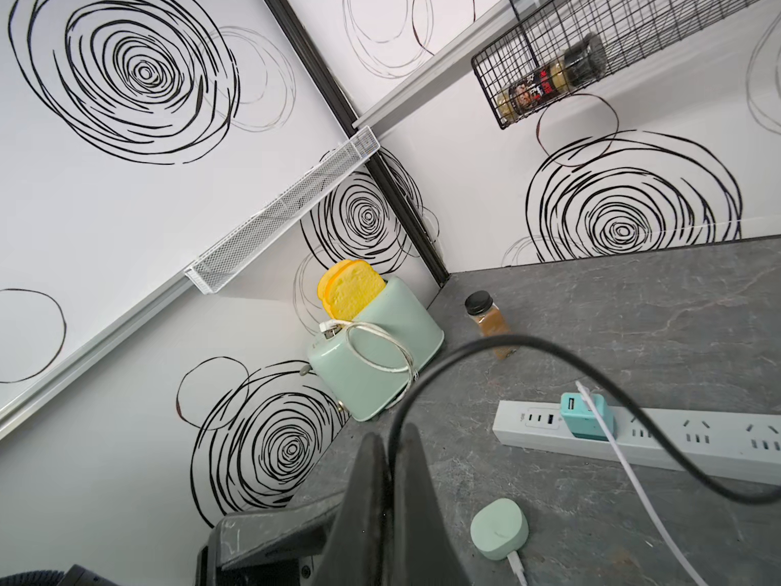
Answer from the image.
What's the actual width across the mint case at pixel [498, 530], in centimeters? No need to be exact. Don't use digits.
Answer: six centimetres
